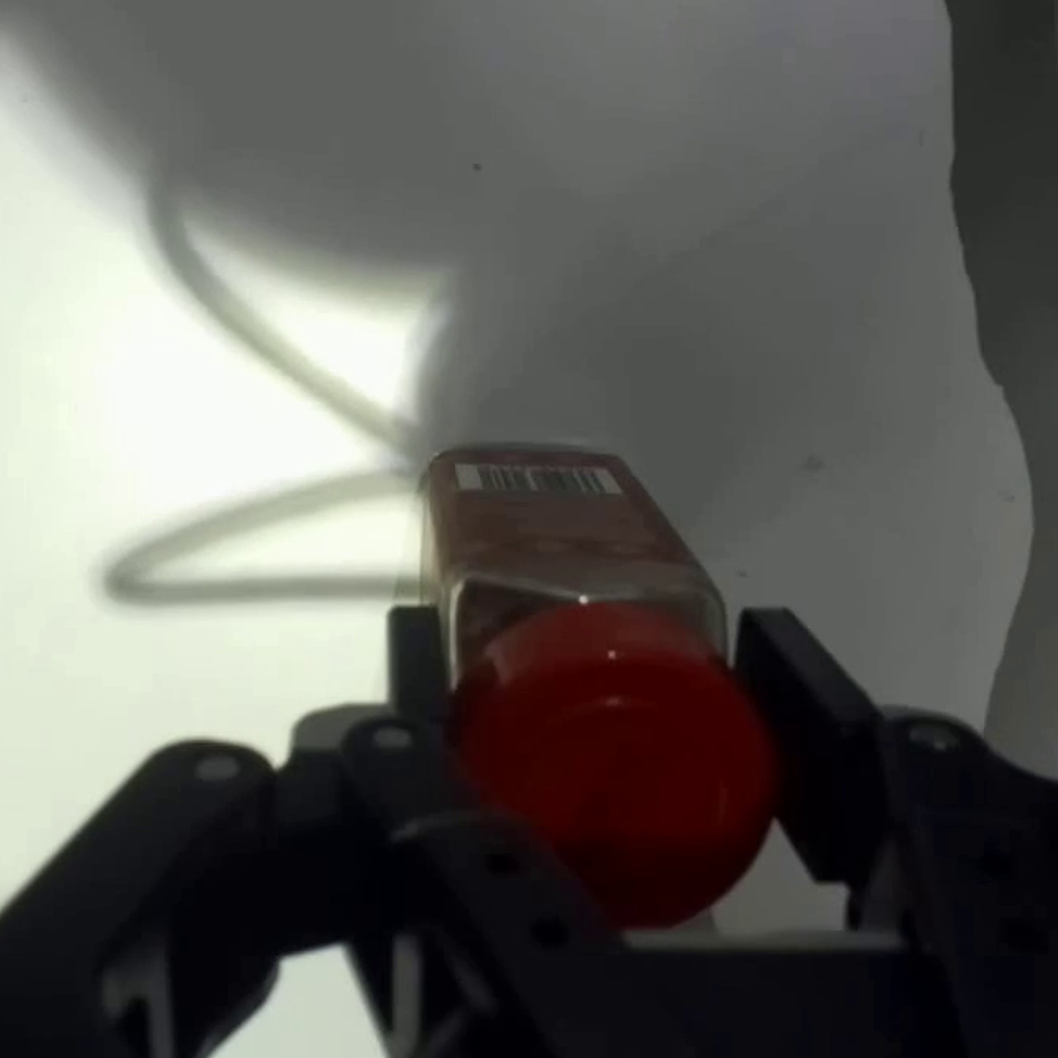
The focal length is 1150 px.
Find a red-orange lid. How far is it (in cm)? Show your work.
Location: (613, 745)
Endpoints: (504, 632), (748, 867)
Apparent size = sqrt((748 - 504)^2 + (867 - 632)^2) = 339 px
Physical size ≈ 4.3 cm
Depth = focal length * physical size / apparent size = 1150 * 4.3 / 339 = 14.6 cm
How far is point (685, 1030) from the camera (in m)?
0.077
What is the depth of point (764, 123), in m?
0.233
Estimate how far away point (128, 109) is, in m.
0.246
